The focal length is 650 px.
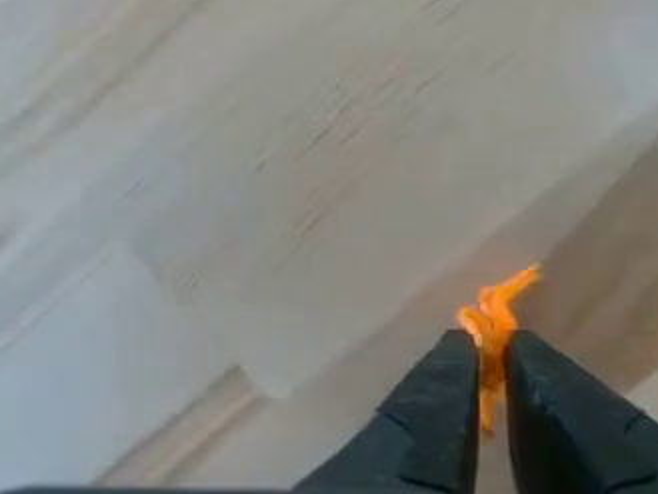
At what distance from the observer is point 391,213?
0.123m

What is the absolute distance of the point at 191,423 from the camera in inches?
5.19

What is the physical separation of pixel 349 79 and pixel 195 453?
0.257 ft

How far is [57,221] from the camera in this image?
0.129 meters

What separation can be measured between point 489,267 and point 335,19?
0.179ft

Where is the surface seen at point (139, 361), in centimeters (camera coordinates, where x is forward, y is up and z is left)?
(13.1, -2.2, 3.6)

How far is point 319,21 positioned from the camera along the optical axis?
0.120m

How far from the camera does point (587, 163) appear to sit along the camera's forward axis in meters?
0.119

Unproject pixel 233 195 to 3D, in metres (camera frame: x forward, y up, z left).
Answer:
(0.126, 0.010, 0.017)

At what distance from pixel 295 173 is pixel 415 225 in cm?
2.5

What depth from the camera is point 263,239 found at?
0.126 metres

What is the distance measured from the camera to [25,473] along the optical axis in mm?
136

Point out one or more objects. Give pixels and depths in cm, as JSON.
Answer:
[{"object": "tiny orange trinket", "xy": [491, 311], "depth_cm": 12.2}]

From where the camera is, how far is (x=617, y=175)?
0.389 ft

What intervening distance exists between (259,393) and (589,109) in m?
0.084
